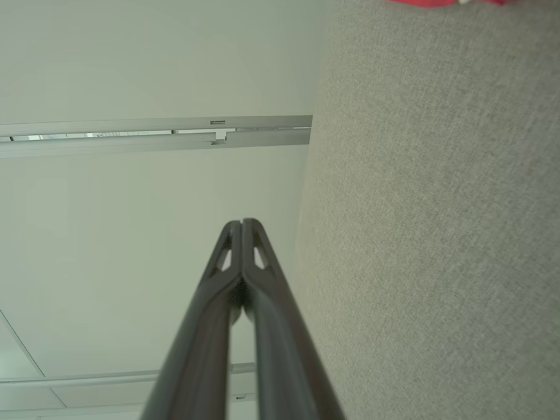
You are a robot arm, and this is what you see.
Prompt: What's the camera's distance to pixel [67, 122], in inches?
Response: ~25.3 in.

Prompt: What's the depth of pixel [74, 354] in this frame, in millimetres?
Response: ~1024 mm.

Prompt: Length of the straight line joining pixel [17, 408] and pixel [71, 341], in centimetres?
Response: ~52.9 cm.

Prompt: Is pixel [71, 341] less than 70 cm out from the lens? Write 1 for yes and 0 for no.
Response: 0

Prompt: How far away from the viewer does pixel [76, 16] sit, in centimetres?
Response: ~54.8 cm.

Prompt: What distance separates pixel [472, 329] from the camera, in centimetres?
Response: ~17.8 cm.

